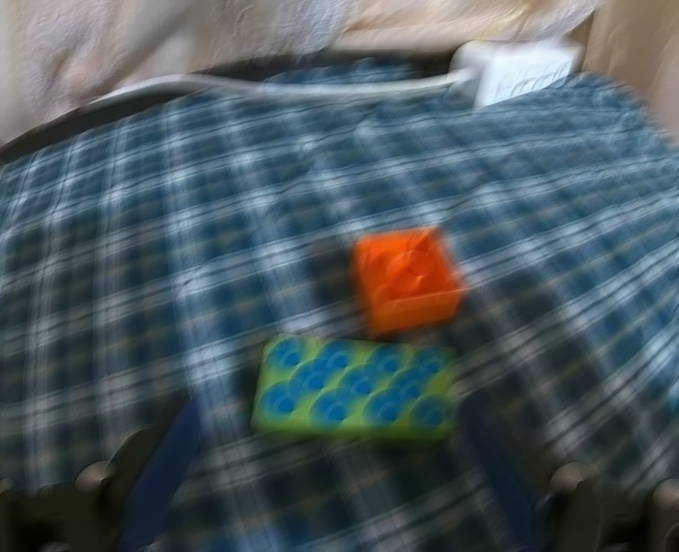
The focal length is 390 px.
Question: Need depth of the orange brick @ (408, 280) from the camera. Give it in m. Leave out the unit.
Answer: 0.141

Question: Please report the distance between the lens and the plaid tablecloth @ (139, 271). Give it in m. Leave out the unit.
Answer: 0.158

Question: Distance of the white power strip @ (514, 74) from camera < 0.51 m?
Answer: yes

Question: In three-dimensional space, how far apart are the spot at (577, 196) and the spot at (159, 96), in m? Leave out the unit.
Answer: 0.306

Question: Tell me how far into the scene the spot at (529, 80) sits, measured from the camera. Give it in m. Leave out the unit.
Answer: 0.277

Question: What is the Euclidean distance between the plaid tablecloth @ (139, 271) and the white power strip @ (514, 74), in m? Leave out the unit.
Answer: 0.295

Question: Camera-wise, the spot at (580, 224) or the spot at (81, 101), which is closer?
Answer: spot at (580, 224)

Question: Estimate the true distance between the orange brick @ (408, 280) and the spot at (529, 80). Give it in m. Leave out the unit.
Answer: 0.260

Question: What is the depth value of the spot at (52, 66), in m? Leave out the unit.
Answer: 0.206

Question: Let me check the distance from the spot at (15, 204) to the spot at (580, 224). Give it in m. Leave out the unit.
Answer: 0.350

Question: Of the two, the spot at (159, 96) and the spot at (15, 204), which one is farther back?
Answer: spot at (159, 96)

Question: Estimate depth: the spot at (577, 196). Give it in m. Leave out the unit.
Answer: 0.204

